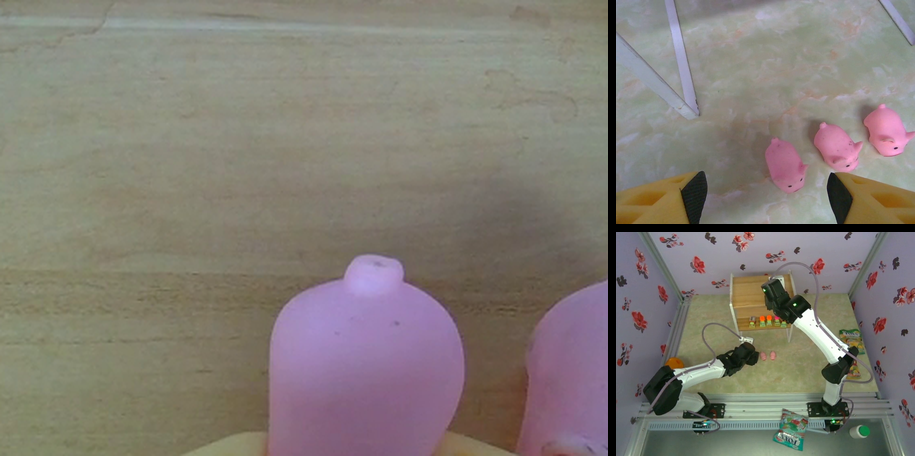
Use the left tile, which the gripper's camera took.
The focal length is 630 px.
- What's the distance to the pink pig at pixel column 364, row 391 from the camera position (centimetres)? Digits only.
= 7.4
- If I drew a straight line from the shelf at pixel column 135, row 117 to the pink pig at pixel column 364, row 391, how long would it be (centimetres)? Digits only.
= 9.4
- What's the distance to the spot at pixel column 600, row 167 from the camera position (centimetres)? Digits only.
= 13.6
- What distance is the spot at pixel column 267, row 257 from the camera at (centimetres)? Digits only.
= 12.5
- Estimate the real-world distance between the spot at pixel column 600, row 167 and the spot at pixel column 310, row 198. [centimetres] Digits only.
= 6.5
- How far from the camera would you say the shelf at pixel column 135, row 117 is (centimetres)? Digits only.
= 14.3
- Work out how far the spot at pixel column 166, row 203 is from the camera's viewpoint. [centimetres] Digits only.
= 13.1
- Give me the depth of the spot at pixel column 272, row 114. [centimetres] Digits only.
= 14.4
